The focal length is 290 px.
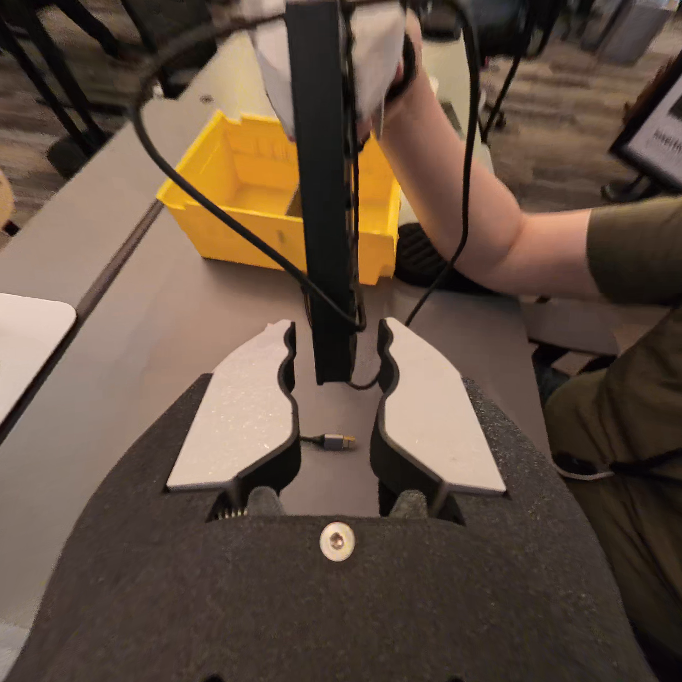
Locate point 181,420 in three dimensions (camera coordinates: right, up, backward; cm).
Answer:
(-4.2, -2.1, -7.6)

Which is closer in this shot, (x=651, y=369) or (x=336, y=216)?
(x=336, y=216)

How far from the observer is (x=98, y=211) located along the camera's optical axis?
0.459 metres

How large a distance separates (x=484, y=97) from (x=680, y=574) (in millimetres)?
2606

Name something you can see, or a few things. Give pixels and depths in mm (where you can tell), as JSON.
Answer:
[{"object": "plug", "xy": [334, 442], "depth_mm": 302}, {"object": "bin", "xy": [236, 206]}, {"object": "hub", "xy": [324, 221], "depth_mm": 135}, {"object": "table", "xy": [111, 369], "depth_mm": 335}]

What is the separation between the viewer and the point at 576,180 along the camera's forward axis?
6.077 feet

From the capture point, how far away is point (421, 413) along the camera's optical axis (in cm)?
8.0

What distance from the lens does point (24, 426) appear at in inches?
11.78

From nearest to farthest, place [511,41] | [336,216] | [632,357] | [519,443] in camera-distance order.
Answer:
[519,443] → [336,216] → [632,357] → [511,41]

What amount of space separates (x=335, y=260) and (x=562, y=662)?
13.6cm

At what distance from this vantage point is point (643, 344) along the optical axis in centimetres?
34.1

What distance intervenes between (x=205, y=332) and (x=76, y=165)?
1.894 m

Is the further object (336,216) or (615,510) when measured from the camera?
(615,510)

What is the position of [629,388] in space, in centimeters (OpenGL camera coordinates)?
(33.9, -5.6, -33.6)

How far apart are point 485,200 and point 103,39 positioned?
3393 millimetres

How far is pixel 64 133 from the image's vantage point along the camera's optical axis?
175.9cm

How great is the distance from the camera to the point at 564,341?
1.726ft

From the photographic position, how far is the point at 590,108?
92.89 inches
